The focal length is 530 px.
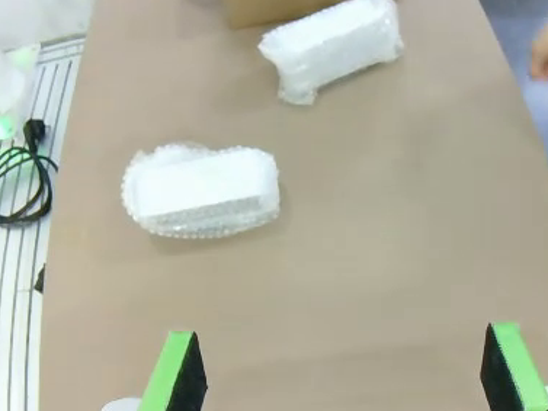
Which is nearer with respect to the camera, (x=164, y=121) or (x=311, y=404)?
(x=311, y=404)

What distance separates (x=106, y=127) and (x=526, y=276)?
0.54 m

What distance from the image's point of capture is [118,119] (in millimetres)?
678

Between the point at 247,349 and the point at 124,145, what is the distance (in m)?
0.31

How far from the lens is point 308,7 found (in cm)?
70.7

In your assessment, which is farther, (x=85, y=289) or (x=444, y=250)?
(x=85, y=289)

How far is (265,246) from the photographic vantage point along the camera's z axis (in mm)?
558

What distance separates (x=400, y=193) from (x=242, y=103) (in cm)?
23.2

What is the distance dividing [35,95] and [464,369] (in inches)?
34.19

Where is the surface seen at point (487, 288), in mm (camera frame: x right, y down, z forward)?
(211, 84, 495)

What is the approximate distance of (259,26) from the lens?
28.55 inches

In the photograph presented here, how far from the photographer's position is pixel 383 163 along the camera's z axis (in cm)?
58.5

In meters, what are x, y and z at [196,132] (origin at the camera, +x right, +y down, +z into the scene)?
(-0.096, -0.089, 0.647)

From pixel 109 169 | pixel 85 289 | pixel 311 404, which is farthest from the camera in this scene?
pixel 109 169

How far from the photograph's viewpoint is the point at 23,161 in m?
0.84

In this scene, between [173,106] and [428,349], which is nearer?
[428,349]

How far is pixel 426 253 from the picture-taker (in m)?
0.52

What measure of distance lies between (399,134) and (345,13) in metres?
0.16

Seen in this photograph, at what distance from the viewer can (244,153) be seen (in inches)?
20.12

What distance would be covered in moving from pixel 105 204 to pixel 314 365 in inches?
12.26

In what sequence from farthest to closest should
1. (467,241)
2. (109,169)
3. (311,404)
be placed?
(109,169) > (467,241) > (311,404)

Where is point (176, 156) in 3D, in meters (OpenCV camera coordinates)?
(-0.098, -0.049, 0.523)

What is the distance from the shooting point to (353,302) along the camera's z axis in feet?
1.68
